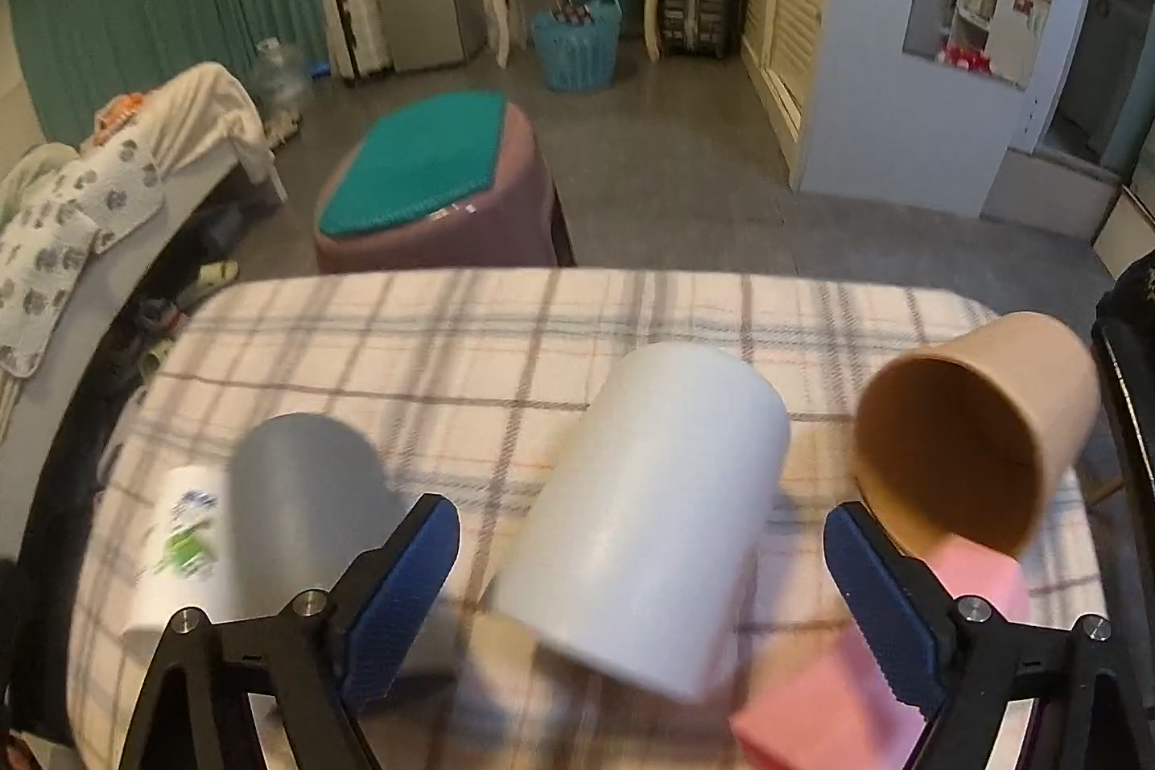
In a horizontally flipped copy of this image, which side of the tan cup at pixel [972, 428] would the plain white cylindrical cup at pixel [624, 570] be on, right or left?
Answer: right
If the plain white cylindrical cup at pixel [624, 570] should be pushed away from the tan cup at pixel [972, 428], do the fingers go on its right or left side in the camera image?
Answer: right
Moving the tan cup at pixel [972, 428] and the plain white cylindrical cup at pixel [624, 570] only sideways so that one eclipses the other as seen from the camera, which gets eclipsed, the plain white cylindrical cup at pixel [624, 570] or the tan cup at pixel [972, 428]?
Answer: the tan cup
